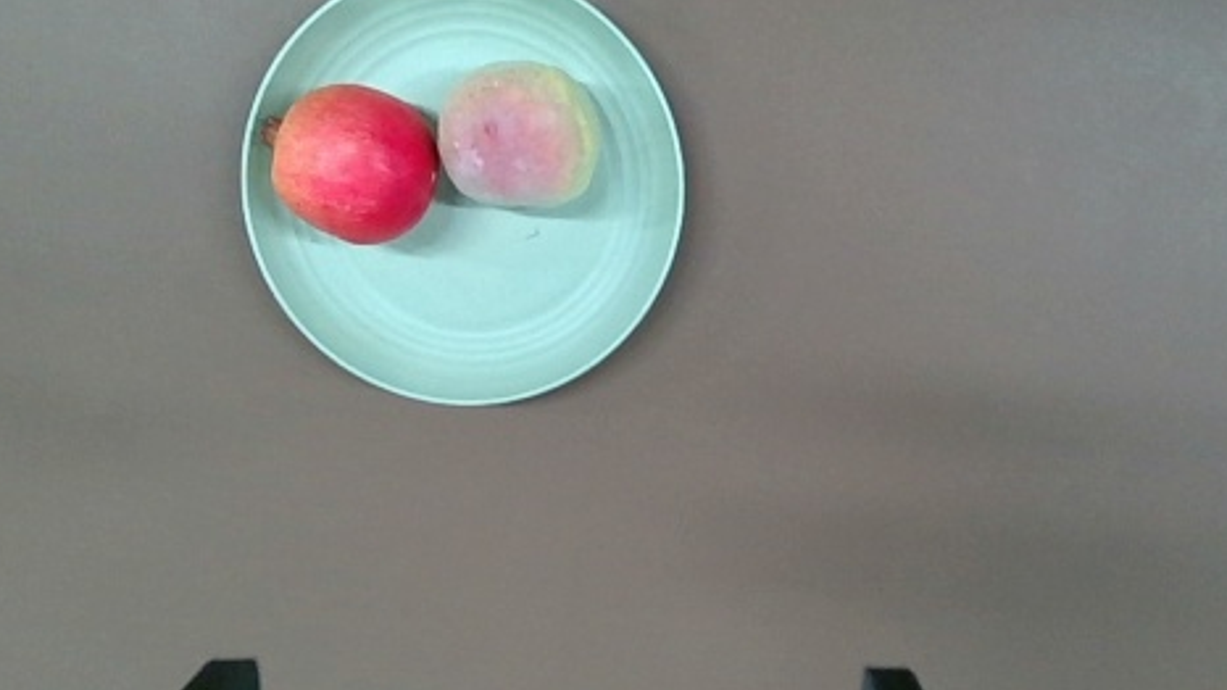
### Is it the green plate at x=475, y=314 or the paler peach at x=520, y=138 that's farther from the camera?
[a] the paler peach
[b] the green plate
[b]

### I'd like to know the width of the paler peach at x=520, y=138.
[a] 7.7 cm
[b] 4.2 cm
[a]

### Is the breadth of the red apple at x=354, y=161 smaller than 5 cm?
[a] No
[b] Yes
[a]

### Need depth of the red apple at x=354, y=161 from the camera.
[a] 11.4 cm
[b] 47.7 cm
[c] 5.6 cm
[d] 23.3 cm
[b]

